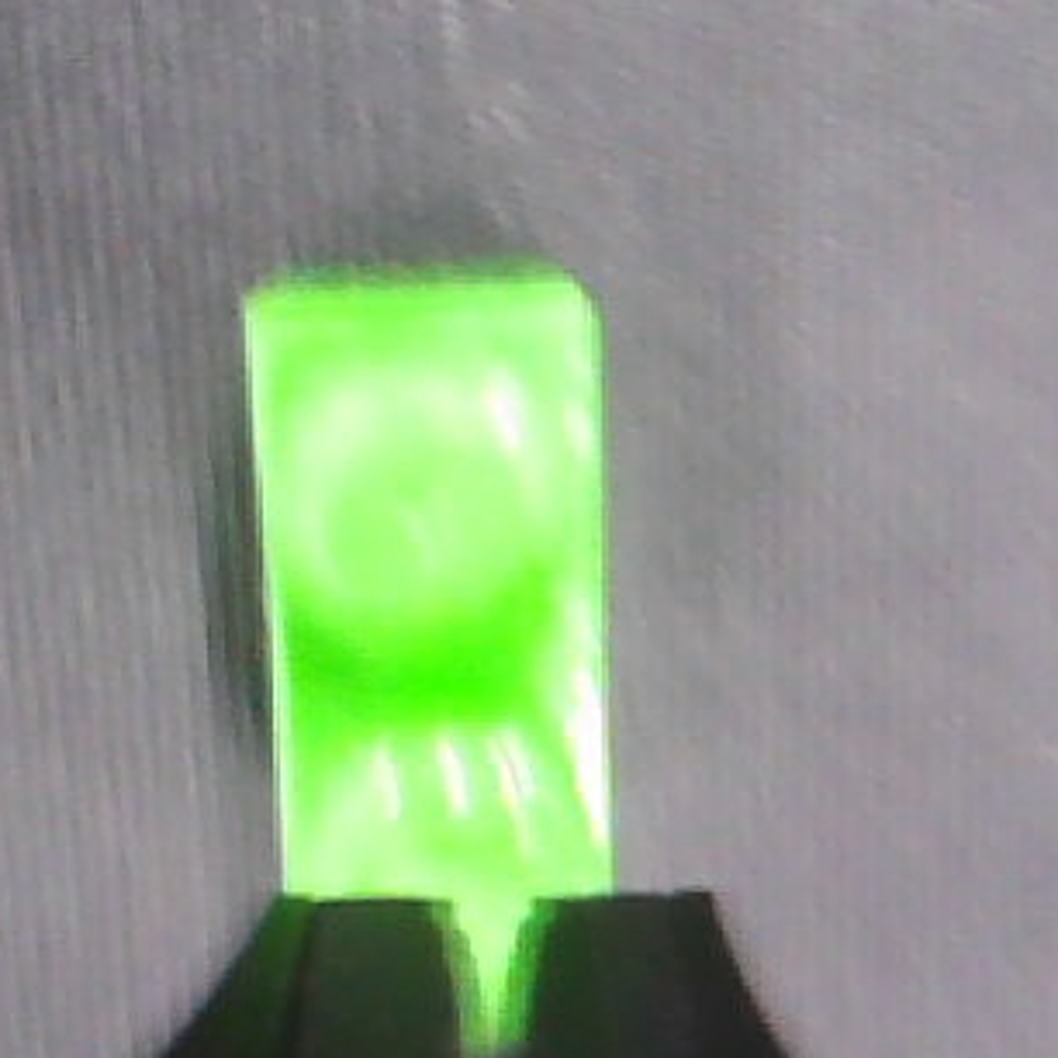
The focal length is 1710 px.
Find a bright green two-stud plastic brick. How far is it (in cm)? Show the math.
Position in the image: (427, 399)
Edges: (273, 662), (601, 653)
Apparent size = √((601 − 273)² + (662 − 653)²) = 328 px
Real size ≈ 3.0 cm
Distance = focal length × real size / apparent size = 1710 × 3.0 / 328 = 15.6 cm
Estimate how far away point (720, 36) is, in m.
0.174
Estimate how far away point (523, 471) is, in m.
0.152
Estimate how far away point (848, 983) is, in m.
0.200
